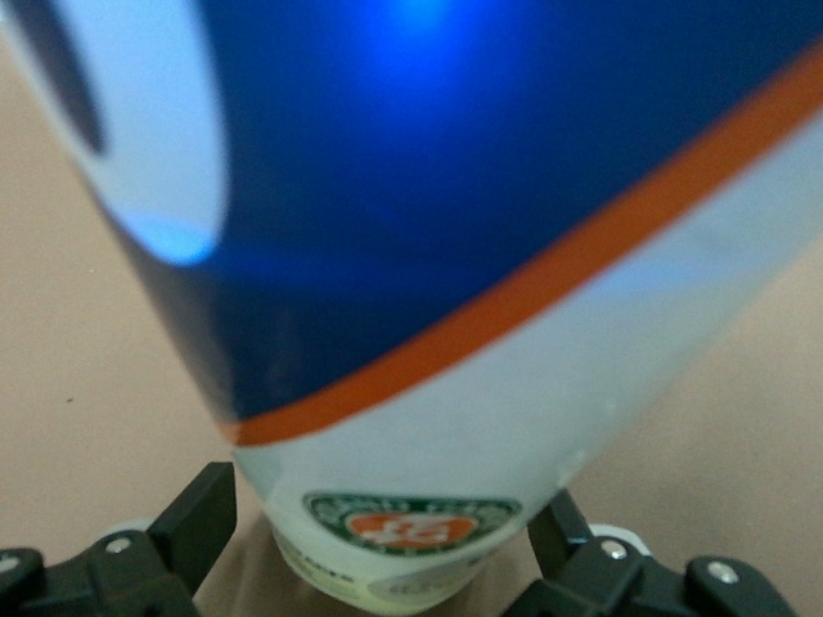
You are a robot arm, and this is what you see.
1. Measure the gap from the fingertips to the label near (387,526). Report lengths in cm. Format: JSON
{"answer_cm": 5.5}
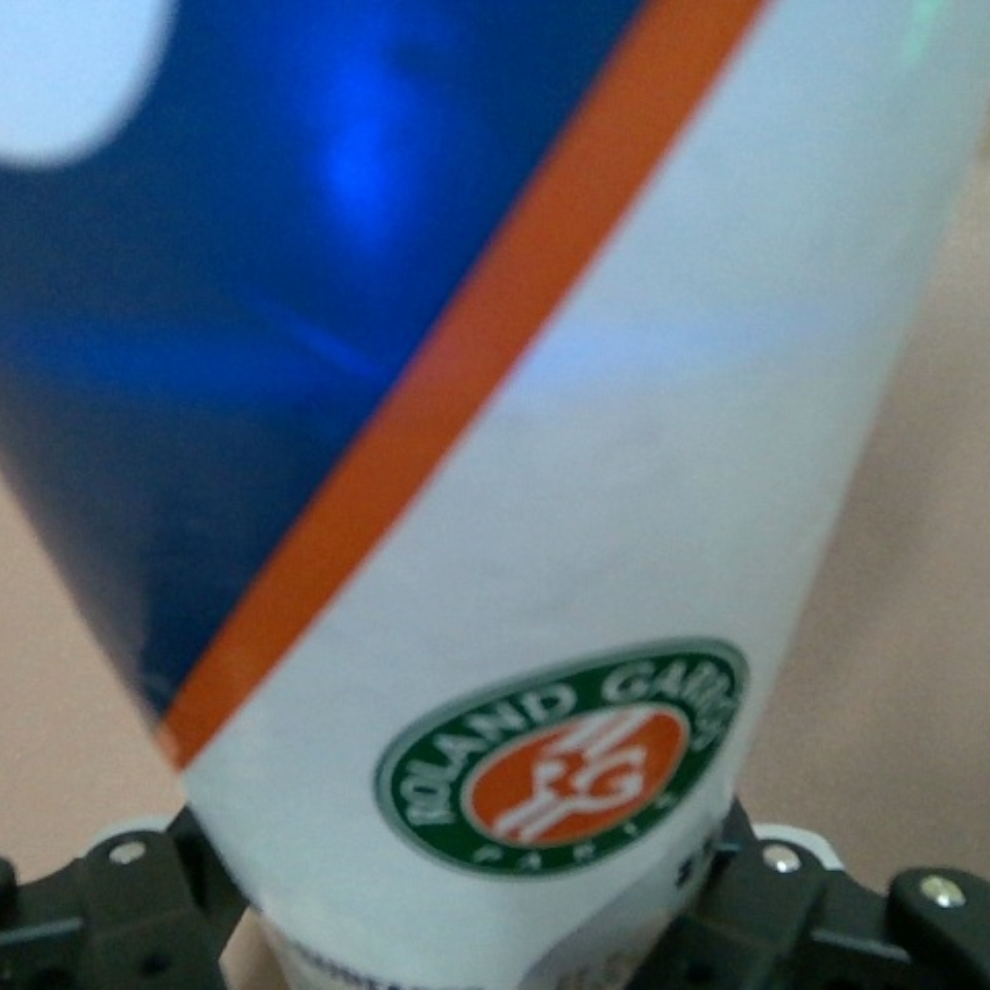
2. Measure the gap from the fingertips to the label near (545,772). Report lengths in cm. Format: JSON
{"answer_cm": 10.5}
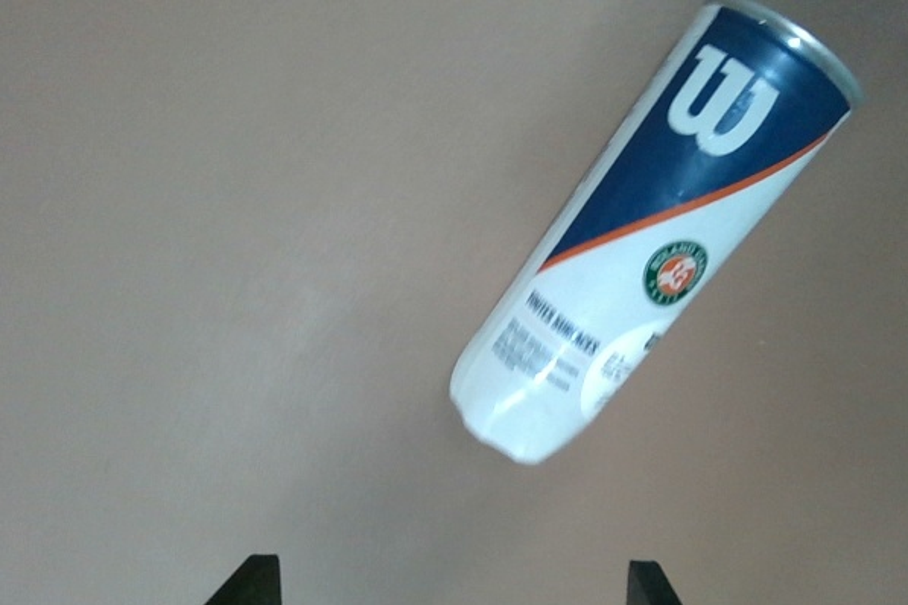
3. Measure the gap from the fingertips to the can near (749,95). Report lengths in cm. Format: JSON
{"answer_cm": 20.1}
